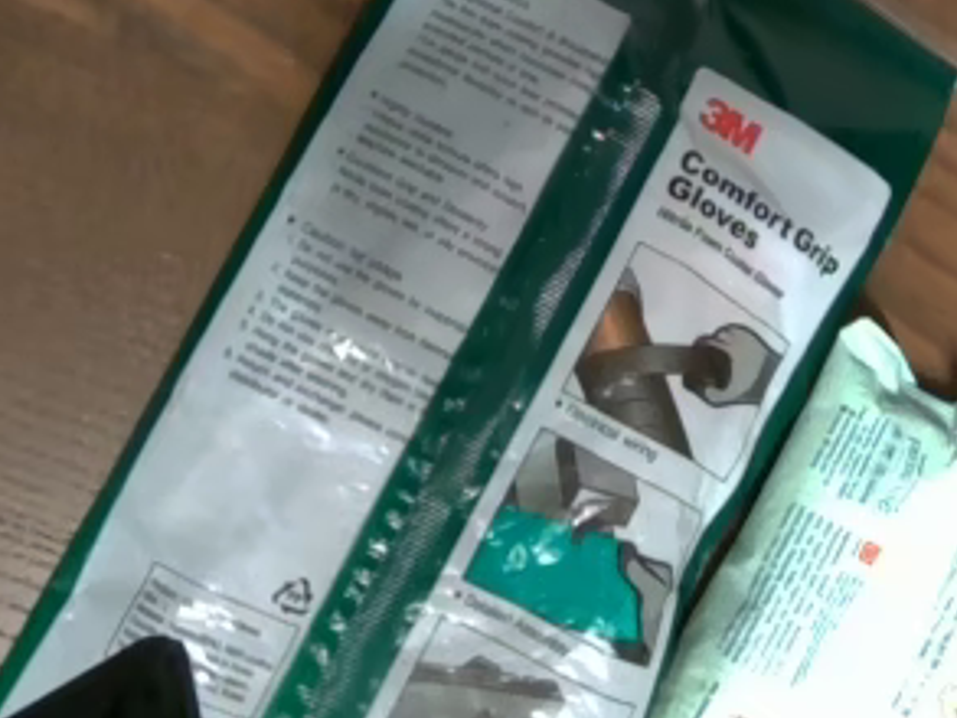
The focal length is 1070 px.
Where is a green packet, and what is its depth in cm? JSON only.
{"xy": [478, 399], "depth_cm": 23.9}
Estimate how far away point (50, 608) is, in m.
0.227
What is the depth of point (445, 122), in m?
0.241
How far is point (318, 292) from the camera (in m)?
0.235
